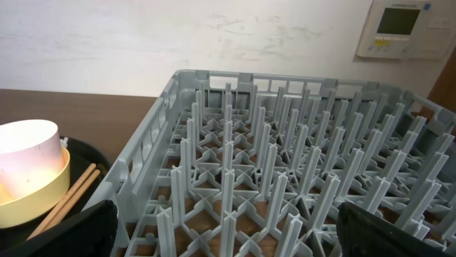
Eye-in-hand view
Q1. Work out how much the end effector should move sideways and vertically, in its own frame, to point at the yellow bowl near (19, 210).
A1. Go 22.5 cm left and 11.4 cm down.

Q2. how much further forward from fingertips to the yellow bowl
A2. The yellow bowl is 11.6 cm ahead.

